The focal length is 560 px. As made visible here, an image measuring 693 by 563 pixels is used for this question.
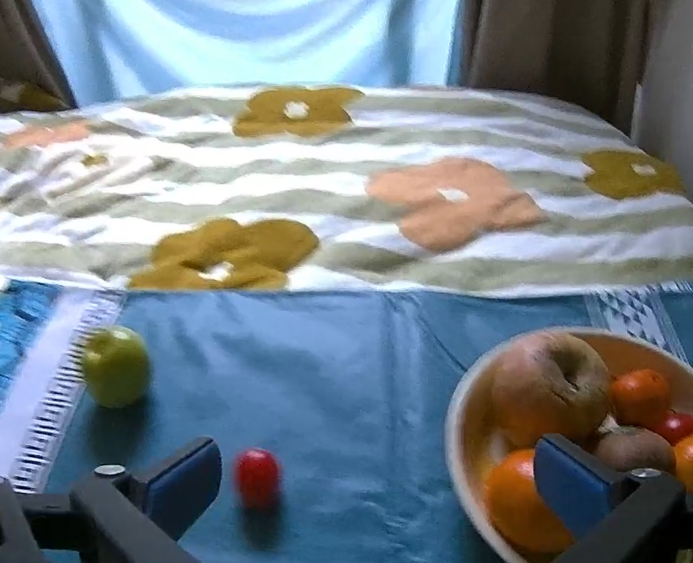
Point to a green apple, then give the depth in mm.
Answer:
(114, 365), 336 mm

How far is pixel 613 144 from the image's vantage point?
1139 mm

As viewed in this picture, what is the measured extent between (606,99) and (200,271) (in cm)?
125.1

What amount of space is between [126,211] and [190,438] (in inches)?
27.79

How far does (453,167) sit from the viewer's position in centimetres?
100.9

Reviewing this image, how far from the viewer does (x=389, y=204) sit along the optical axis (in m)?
0.91

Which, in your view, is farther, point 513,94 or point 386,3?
point 386,3

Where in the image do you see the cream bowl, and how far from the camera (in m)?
(465, 398), 0.318 m

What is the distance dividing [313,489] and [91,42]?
167.1 cm

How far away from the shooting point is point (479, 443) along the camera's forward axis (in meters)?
0.32

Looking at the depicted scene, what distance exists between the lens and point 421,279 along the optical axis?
78.8cm

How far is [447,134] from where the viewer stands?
1.11 metres

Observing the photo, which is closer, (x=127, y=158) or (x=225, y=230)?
(x=225, y=230)

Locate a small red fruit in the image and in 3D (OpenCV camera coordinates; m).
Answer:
(257, 476), at (-0.050, 0.108, 0.292)

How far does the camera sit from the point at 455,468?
28.1cm

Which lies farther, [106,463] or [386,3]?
[386,3]

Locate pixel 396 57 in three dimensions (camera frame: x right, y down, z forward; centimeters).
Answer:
(14.4, -68.0, 157.5)

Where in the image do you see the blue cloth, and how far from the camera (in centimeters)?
(343, 369), 38.7 centimeters

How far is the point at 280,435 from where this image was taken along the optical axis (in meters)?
0.34

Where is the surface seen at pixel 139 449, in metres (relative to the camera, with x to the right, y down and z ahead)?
(-0.136, 0.107, 0.332)

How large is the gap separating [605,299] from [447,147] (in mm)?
691
